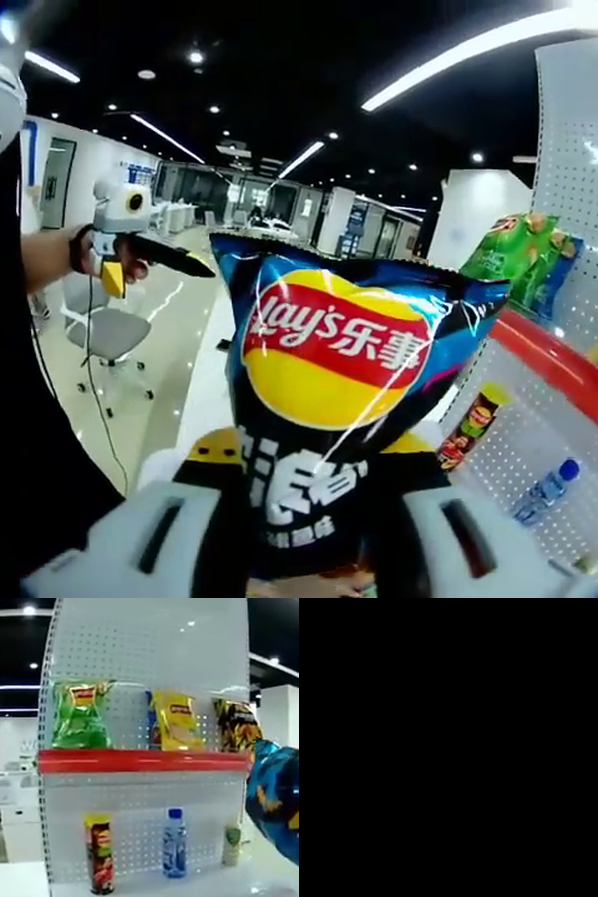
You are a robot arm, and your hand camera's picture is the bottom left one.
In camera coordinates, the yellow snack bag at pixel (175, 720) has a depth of 66 cm.
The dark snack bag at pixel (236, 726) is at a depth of 73 cm.
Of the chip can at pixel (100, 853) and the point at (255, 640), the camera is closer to the chip can at pixel (100, 853).
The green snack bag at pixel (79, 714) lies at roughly 47 cm from the camera.
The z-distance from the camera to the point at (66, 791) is 69 cm.
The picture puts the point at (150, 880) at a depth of 69 cm.
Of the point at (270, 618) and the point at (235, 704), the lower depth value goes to the point at (235, 704).
